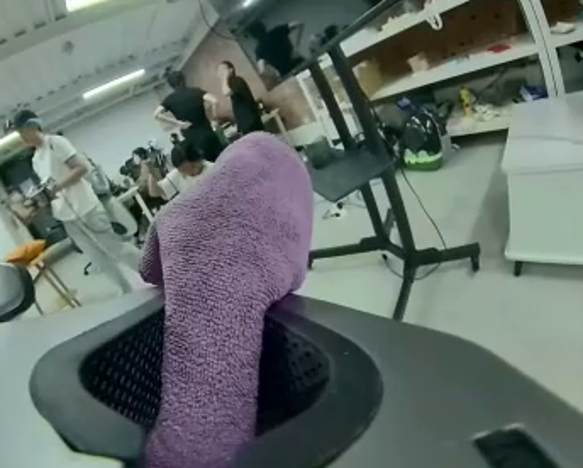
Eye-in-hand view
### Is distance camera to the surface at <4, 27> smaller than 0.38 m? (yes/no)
no

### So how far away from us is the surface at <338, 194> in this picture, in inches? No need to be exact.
32

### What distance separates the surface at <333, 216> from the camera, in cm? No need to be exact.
195

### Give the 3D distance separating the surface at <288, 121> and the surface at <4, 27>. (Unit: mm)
3956

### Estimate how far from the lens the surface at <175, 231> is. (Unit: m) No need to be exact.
0.09

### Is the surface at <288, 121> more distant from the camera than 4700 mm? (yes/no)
no

